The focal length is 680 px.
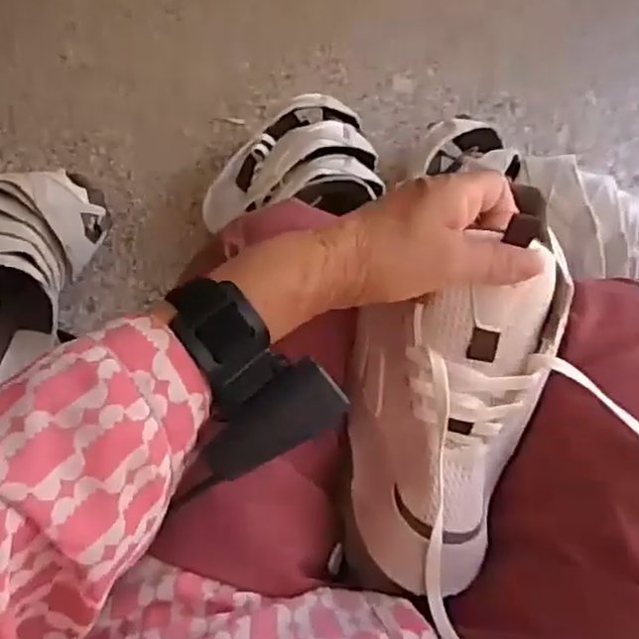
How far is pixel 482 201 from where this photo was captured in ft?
1.196

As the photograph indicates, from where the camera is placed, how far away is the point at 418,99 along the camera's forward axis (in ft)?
3.337

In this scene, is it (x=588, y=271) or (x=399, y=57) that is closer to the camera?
(x=588, y=271)

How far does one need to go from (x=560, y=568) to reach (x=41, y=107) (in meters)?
0.912

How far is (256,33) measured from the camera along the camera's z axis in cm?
104.3

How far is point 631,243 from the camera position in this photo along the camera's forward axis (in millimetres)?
782

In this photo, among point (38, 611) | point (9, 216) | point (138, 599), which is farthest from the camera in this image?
point (9, 216)

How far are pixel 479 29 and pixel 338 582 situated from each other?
908mm

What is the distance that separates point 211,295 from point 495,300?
0.161 meters

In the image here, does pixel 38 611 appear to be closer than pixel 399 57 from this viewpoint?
Yes

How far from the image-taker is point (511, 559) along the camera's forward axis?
41.8cm

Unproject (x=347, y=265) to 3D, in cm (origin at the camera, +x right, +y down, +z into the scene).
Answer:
(1.2, -2.7, 32.3)

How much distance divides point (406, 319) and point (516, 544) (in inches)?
5.77

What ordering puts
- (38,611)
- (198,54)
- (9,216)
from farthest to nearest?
(198,54), (9,216), (38,611)

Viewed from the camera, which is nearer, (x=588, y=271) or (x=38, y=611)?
(x=38, y=611)

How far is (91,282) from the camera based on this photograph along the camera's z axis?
0.886m

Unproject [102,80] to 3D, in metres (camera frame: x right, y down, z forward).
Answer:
(-0.337, -0.371, 0.999)

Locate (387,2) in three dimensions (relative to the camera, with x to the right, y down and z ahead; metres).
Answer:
(0.110, -0.530, 1.097)

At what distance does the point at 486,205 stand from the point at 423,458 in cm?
14.6

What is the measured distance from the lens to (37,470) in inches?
10.26

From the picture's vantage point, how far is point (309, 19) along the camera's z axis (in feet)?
3.477

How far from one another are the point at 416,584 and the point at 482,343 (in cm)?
14.0

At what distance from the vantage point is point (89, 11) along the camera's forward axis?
102.7cm
